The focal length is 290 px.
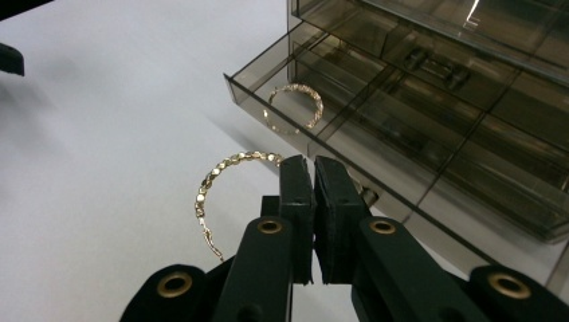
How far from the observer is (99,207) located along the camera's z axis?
221 mm

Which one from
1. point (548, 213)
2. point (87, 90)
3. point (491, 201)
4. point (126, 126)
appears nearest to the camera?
point (548, 213)

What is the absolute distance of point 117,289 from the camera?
0.619ft

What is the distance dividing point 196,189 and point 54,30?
11.82 inches

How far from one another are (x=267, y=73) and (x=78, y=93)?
20.1 cm

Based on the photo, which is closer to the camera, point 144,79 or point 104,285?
point 104,285

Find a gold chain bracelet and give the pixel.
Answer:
[224,181]

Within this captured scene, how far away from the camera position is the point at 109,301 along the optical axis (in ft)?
0.607

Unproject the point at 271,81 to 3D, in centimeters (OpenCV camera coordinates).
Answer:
(-1.1, -7.2, 26.4)

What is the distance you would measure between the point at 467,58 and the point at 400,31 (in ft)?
0.129

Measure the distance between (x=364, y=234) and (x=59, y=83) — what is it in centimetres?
35.2

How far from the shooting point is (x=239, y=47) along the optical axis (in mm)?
319

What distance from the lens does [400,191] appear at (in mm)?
220

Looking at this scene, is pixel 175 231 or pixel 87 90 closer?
pixel 175 231

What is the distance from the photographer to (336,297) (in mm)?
182

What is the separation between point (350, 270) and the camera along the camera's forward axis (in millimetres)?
77

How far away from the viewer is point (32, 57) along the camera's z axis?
1.057 feet

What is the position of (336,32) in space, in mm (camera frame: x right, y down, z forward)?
(36, -89, 203)
